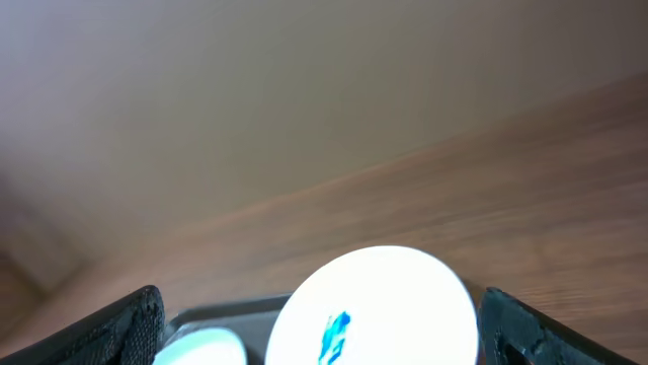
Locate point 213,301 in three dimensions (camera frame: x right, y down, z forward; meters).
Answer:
(-0.157, 0.175, 0.476)

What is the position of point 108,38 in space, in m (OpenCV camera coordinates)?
(-0.389, -0.262, 0.596)

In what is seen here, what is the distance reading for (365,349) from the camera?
0.281 m

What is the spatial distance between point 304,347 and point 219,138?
1.541 feet

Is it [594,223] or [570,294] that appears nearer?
[570,294]

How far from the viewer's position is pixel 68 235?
2.936 ft

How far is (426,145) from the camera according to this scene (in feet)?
1.951

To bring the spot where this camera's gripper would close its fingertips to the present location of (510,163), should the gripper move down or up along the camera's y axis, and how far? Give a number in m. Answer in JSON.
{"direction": "up", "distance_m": 0.058}

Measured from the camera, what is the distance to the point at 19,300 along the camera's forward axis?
824mm

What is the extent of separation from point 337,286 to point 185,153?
1.625 ft

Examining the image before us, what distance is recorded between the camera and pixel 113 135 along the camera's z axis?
70.2cm

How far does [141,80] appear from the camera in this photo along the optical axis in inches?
24.67

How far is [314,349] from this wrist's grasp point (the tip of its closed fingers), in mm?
239

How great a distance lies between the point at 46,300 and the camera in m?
0.824

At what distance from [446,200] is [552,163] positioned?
0.131 m

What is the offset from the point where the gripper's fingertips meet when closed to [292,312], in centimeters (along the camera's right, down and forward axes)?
(-2.9, 9.7, 23.4)

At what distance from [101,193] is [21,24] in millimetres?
371

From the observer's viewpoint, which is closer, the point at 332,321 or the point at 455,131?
the point at 332,321

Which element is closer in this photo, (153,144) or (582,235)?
(582,235)

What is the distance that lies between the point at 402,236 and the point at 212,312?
0.887 feet

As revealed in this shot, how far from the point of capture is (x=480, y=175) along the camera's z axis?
0.442m

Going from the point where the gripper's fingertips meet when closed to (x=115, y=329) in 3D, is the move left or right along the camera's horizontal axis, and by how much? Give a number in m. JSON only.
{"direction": "left", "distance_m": 0.046}

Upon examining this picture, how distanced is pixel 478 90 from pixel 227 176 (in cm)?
50.9

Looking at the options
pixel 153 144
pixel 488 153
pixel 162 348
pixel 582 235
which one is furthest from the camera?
pixel 153 144

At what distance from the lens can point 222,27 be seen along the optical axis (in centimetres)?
55.2

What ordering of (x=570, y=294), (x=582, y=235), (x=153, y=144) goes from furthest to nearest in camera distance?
(x=153, y=144) → (x=582, y=235) → (x=570, y=294)

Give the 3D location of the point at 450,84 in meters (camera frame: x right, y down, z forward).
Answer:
(0.212, -0.158, 0.537)
